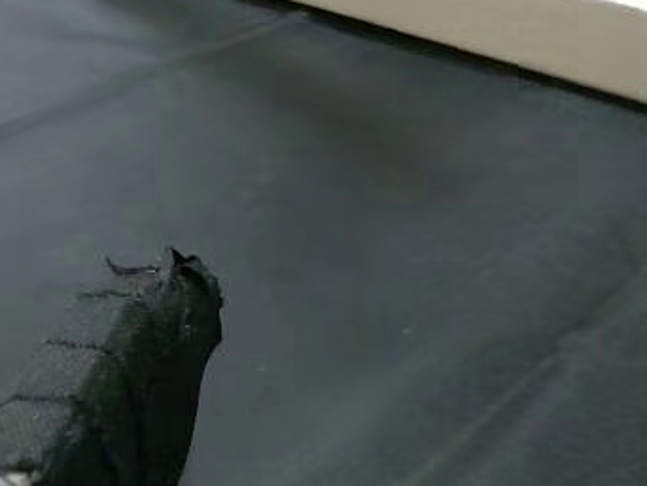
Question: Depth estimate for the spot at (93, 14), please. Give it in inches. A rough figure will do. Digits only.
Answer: 14

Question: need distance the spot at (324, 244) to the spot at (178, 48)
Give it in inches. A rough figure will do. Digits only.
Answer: 6

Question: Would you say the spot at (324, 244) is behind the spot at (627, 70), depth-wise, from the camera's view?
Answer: No

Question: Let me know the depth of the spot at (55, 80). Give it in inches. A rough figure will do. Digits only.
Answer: 12

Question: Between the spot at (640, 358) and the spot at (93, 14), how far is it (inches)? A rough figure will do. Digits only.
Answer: 11

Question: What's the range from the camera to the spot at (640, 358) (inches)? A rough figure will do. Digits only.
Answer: 7

